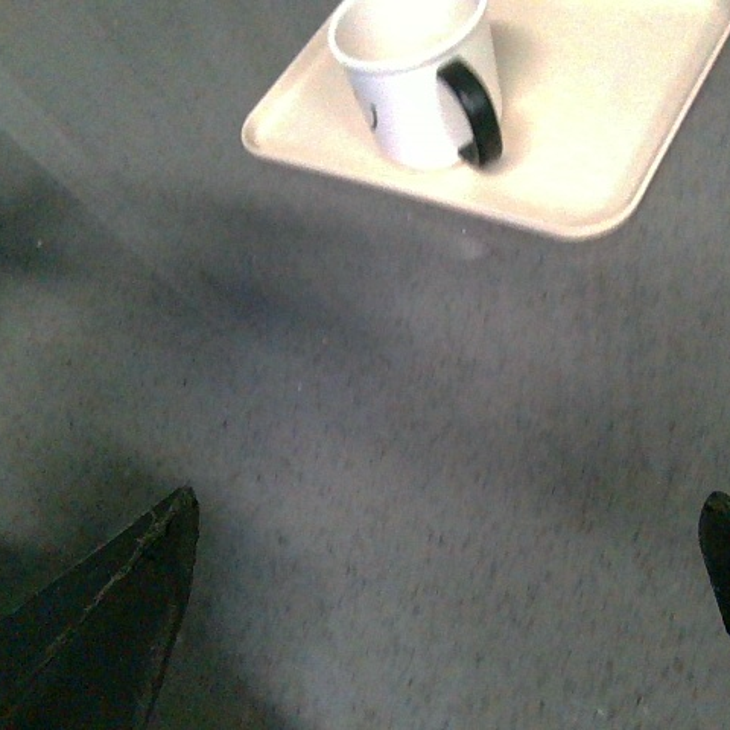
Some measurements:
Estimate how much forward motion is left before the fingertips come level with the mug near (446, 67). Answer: 11.3 in
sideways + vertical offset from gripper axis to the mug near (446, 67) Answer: right 0.6 in / up 1.9 in
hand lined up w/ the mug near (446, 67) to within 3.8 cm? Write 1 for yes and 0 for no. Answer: 0
